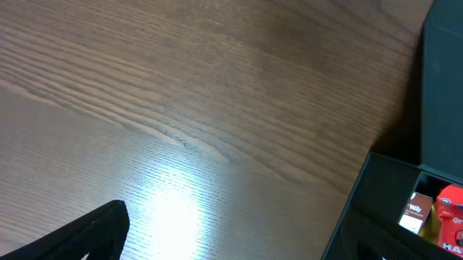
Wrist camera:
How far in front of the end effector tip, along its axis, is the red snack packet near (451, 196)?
5.2 in.
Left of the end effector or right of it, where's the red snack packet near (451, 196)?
Right.
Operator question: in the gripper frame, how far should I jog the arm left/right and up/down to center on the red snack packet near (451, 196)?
Right 9.7 in, down 4.3 in.
